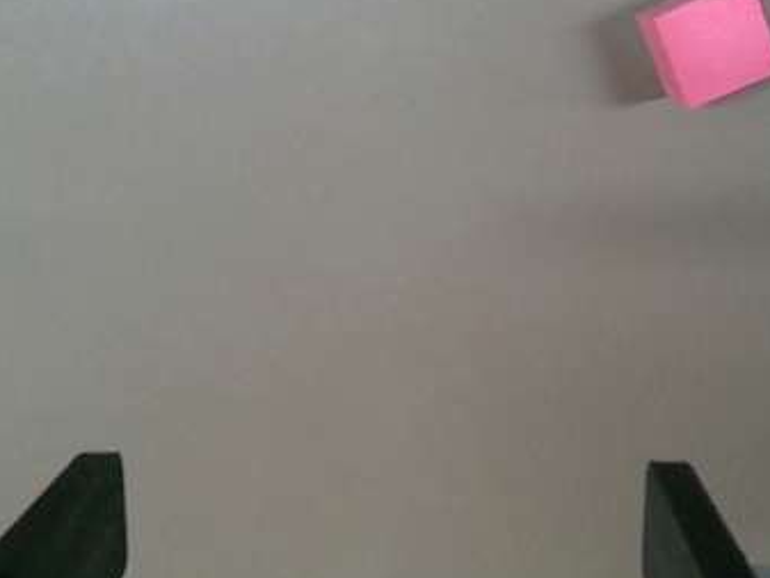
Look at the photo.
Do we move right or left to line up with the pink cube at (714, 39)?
Pretty sure it's right.
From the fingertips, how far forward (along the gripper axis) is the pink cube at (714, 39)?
About 36 centimeters along the axis.
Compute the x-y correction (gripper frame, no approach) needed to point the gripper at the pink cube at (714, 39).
It's 17 centimeters to the right and 11 centimeters up.
